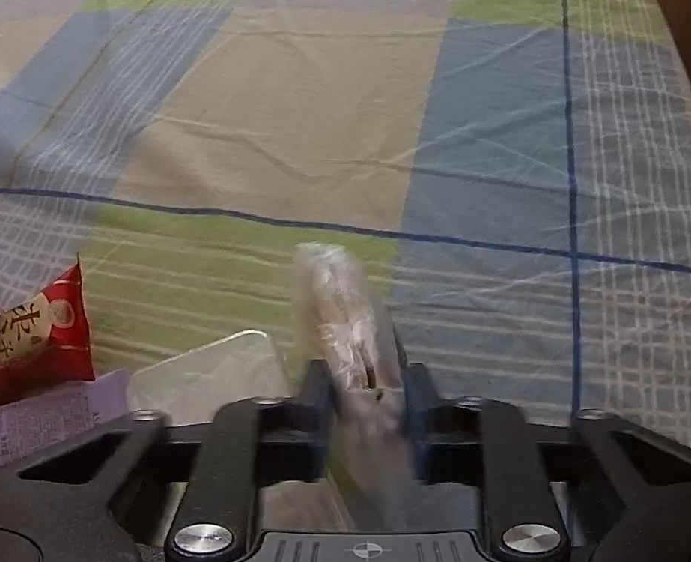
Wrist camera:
Check the photo: how much farther is the spot at pixel 543,171 than the spot at pixel 109,483? Depth difference is 18.4 cm.
how far is the spot at pixel 450,264 from the spot at pixel 116,470 in real life Around 17.8 cm.
From the camera's point of view, is the spot at pixel 181,112 more than 20 cm away? True or false? true
Between the spot at pixel 116,470 and the spot at pixel 78,128, how much farther out is the latter? Around 22.5 cm deeper.
